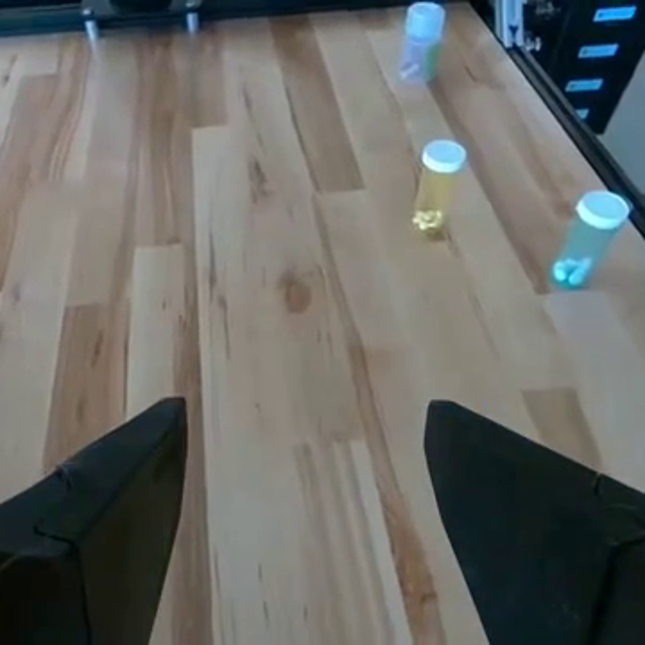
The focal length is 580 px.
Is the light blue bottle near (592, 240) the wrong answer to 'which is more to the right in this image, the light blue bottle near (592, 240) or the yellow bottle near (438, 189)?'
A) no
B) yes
A
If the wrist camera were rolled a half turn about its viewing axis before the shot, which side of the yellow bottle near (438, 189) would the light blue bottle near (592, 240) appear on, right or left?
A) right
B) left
B
